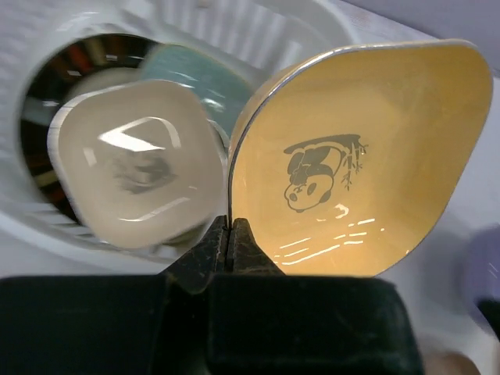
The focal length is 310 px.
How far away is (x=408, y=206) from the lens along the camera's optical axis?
0.638 ft

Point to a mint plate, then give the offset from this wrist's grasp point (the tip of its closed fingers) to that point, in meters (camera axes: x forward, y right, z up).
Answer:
(195,75), offset (0.205, -0.051, 0.150)

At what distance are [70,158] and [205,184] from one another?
0.126m

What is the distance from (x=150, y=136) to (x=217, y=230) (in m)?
0.221

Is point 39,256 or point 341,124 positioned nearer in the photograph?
point 341,124

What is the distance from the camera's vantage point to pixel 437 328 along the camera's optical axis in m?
0.454

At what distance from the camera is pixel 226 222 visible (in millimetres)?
134

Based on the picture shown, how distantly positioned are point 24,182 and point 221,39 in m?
0.291

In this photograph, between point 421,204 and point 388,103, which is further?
point 421,204

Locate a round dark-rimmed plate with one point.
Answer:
(46, 102)

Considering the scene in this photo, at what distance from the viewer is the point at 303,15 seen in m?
0.332

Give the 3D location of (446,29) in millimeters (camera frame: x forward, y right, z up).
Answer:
(546, 364, 290)

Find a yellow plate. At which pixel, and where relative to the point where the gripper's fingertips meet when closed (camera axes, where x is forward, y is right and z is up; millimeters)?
[352,164], offset (36, 71, 32)

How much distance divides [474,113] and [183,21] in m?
0.369

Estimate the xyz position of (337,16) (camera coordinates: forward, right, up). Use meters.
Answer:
(0.314, 0.096, 0.180)

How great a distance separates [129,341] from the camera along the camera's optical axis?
3.2 cm

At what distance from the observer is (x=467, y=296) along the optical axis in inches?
18.54

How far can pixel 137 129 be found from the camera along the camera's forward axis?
0.306m

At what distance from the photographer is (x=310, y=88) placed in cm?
14.5

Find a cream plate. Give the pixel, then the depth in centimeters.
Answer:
(137,164), 31.0 centimeters

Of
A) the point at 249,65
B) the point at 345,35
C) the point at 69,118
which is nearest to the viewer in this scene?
the point at 69,118
